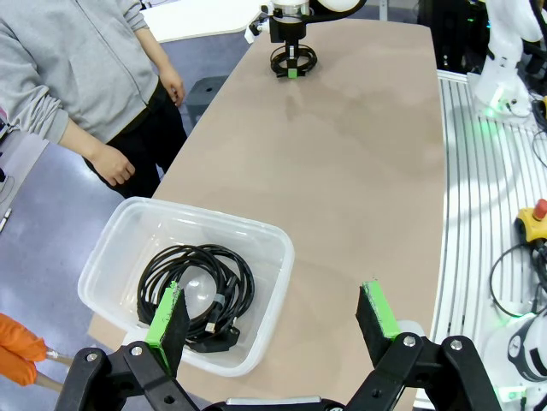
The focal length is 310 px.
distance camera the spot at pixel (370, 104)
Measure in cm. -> 68.2
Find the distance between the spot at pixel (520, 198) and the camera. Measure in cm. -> 62.4
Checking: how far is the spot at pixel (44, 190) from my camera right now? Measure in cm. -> 223.1
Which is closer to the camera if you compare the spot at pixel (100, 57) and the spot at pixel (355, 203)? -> spot at pixel (355, 203)
